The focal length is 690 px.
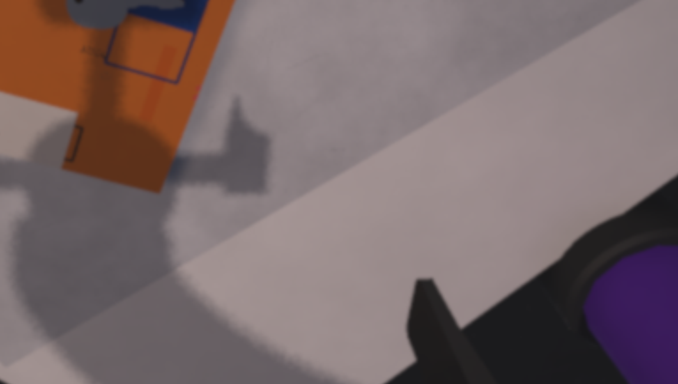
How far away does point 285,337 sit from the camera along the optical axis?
16.95 inches

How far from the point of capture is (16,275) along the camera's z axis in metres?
0.360

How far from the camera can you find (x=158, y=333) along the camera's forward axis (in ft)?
1.336

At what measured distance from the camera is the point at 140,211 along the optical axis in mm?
355

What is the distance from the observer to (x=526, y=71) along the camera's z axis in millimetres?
361

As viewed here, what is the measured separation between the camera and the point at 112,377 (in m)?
0.420
